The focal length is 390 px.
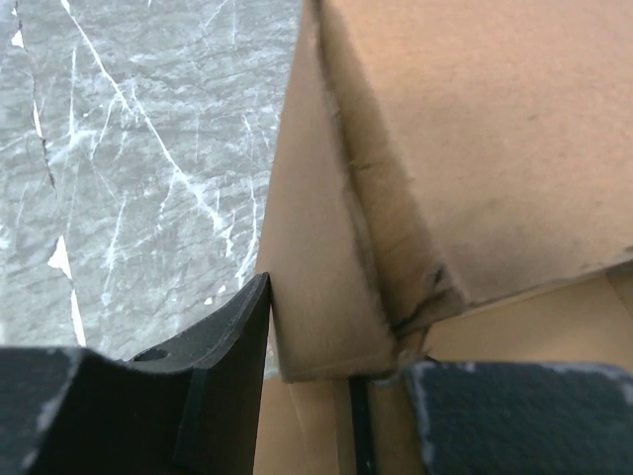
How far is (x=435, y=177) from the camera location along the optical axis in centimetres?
6.3

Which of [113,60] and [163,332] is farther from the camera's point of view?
[113,60]

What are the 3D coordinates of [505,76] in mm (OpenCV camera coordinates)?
(35, -30, 71)

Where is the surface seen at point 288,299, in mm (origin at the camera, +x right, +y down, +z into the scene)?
(-8, 18, 121)

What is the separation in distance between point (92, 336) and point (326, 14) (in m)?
0.20

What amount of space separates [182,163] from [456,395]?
0.27 meters

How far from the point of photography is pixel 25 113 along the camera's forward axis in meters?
0.27

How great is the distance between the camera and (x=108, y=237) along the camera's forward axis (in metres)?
0.24

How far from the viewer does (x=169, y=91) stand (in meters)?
0.30

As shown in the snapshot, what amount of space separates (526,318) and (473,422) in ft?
0.82

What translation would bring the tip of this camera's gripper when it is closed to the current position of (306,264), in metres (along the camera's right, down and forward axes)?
(0.004, -0.011, -0.050)

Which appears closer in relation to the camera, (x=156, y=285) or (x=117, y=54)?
(x=156, y=285)

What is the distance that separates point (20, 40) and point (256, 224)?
0.785 feet

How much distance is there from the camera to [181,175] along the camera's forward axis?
0.872 ft

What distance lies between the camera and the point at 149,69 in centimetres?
30.5

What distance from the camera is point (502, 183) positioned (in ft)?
0.20

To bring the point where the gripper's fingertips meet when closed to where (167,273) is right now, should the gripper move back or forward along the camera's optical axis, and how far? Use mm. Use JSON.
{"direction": "forward", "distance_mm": 83}

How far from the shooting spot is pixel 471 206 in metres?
0.06

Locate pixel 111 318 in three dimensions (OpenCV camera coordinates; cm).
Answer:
(-11.4, 4.4, 21.5)

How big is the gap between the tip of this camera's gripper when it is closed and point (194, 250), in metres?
0.12

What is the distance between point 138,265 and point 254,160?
10.8 centimetres

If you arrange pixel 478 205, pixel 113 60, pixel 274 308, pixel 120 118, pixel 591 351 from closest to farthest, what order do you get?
pixel 478 205 < pixel 274 308 < pixel 591 351 < pixel 120 118 < pixel 113 60

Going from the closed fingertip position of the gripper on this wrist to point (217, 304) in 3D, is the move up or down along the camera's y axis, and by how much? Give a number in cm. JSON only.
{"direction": "down", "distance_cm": 2.0}

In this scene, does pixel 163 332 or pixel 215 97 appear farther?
pixel 215 97

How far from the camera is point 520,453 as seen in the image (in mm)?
29

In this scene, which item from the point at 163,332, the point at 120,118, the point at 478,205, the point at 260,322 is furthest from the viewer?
the point at 120,118

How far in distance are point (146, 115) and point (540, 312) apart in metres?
0.30
